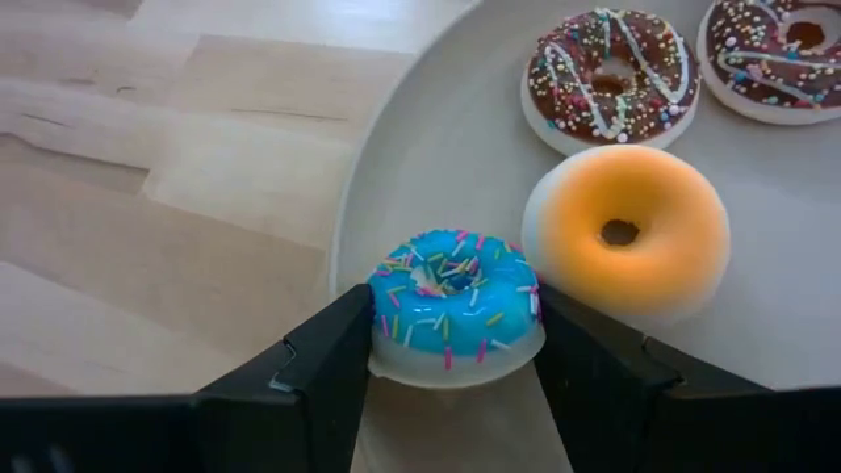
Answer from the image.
**Please say whether the orange donut located at [626, 229] appears left or right of the white plate located at [454, 163] in the photo.**
Right

**So in this shot, is the blue-iced donut located at [482, 343] right or left of the orange donut located at [626, 229]?**
Left

**Is the blue-iced donut located at [482, 343] narrower than 2 centimetres or not? Reply YES or NO.**
NO

**Does the white plate located at [454, 163] have to move farther from or closer to the camera to get to the blue-iced donut located at [482, 343]?**
Closer

**Picture-wise, does getting the blue-iced donut located at [482, 343] to the white plate located at [454, 163] require moving it down or up?**
Up

**Is the orange donut located at [626, 229] located up or down from the blue-iced donut located at [482, 343], as seen in the picture?**
Up

